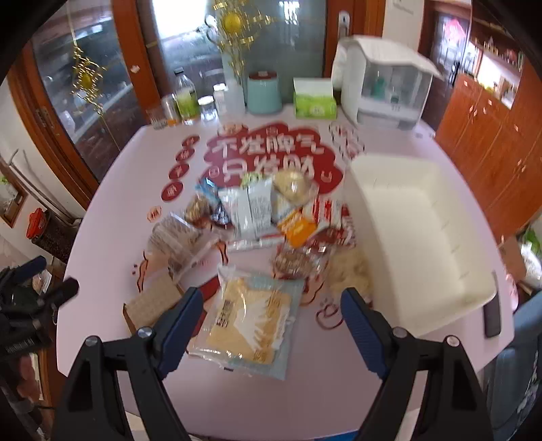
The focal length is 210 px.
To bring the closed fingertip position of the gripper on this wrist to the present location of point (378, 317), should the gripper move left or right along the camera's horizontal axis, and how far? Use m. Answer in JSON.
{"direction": "right", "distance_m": 0.050}

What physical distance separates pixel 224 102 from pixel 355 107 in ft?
1.322

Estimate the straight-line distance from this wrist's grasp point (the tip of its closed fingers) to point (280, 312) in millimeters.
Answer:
149

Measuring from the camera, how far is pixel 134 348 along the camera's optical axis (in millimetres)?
61

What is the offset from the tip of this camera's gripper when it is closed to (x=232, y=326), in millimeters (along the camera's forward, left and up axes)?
(122, 52, -86)

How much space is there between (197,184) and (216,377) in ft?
1.239

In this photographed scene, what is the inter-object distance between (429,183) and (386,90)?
301 millimetres

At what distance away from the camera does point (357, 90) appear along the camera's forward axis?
436 mm

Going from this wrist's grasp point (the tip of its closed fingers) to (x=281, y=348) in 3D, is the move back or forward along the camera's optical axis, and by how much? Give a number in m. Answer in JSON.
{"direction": "forward", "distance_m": 0.119}

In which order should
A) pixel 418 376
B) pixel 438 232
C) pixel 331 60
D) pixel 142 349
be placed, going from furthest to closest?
pixel 331 60
pixel 438 232
pixel 418 376
pixel 142 349

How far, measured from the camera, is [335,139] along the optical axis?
1.658 feet

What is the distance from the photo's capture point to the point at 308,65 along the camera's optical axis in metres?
0.527

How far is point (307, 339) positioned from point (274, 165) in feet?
1.169

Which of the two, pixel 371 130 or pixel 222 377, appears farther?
pixel 371 130

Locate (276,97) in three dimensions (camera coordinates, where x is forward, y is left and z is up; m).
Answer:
(0.541, -0.016, 0.421)

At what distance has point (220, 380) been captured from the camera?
236mm

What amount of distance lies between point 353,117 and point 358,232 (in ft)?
1.345

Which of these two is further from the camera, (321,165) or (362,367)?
(321,165)

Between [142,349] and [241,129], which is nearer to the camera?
[142,349]

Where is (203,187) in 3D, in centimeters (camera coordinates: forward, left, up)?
(38.8, 13.6, 9.1)

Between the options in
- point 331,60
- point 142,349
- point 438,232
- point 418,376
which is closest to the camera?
point 142,349

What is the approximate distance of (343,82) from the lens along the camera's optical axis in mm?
500

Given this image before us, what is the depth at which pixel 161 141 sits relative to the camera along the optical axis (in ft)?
1.795

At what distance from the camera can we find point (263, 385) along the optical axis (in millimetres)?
232

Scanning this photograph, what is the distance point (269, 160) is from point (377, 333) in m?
0.444

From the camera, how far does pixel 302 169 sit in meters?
0.440

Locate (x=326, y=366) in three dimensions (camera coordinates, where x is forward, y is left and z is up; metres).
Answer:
(0.243, -0.077, -0.187)
